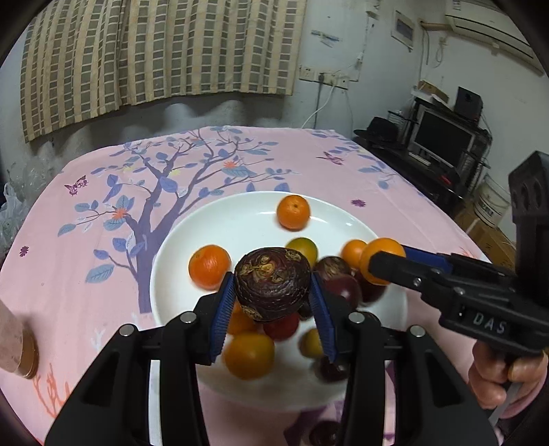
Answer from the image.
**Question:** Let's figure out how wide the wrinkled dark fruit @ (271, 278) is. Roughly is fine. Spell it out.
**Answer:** Four centimetres

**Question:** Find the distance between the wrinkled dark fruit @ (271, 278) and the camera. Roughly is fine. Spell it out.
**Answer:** Eleven centimetres

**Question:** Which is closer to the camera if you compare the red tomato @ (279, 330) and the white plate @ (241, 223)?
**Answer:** The red tomato

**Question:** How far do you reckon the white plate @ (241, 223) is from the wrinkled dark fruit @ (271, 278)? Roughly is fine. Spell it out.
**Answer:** Seventeen centimetres

